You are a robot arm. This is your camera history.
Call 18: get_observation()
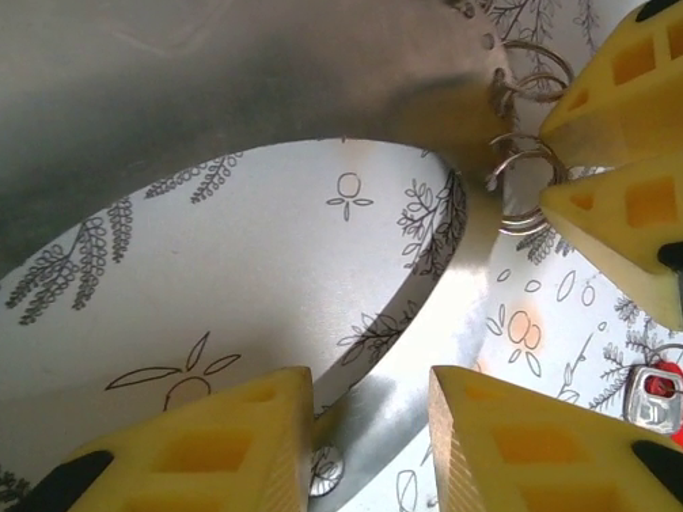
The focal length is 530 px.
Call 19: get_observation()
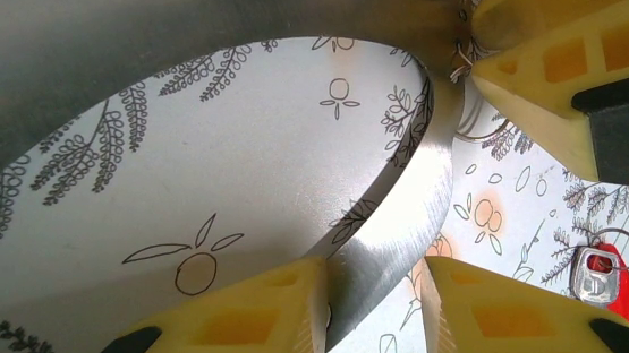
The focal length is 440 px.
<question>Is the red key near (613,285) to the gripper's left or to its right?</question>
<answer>right</answer>
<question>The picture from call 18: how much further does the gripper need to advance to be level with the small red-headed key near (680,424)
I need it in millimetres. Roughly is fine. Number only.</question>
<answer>54</answer>
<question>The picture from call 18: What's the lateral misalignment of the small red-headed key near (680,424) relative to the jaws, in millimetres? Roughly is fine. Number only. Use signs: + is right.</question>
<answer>104</answer>
